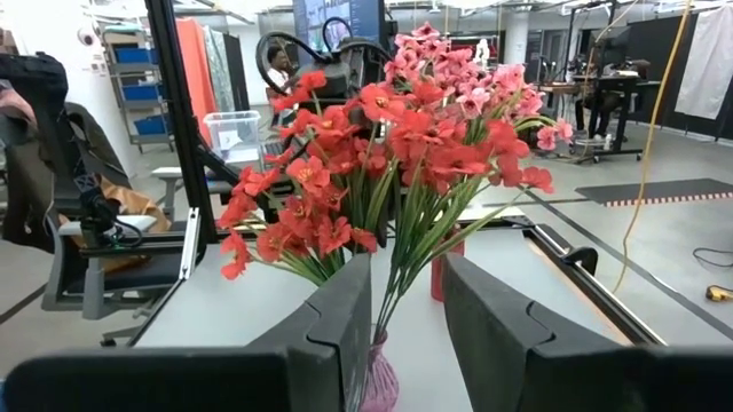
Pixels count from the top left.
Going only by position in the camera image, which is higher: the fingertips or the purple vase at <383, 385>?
The fingertips
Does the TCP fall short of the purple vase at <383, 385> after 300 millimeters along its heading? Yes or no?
No
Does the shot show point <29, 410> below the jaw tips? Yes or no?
Yes
